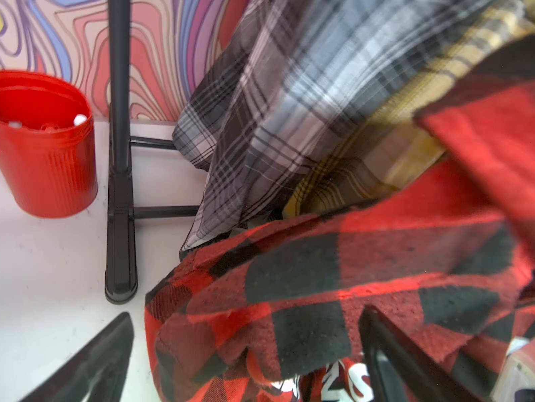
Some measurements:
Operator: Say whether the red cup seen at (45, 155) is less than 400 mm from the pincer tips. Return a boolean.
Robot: true
